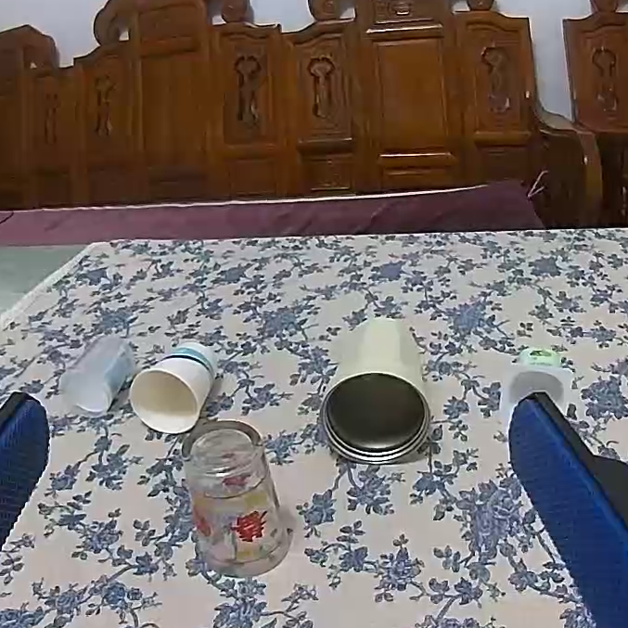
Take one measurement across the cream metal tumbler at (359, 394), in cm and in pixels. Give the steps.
True span ≈ 8.4 cm
Edges: (323, 402), (424, 381)
Apparent span = sqrt((424 - 323)^2 + (402 - 381)^2) = 103 px
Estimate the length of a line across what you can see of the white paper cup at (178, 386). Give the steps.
True span ≈ 9.5 cm
Edges: (143, 422), (210, 355)
Apparent span = sqrt((210 - 143)^2 + (422 - 355)^2) = 95 px
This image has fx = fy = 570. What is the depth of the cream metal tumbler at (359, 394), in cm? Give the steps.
Depth = focal length * true span / apparent span = 570 * 8.4 / 103 = 46.5 cm
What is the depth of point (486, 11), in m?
1.416
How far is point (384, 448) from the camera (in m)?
0.457
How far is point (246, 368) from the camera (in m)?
0.618
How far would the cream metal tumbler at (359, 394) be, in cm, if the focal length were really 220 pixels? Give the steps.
Depth = focal length * true span / apparent span = 220 * 8.4 / 103 = 17.9 cm
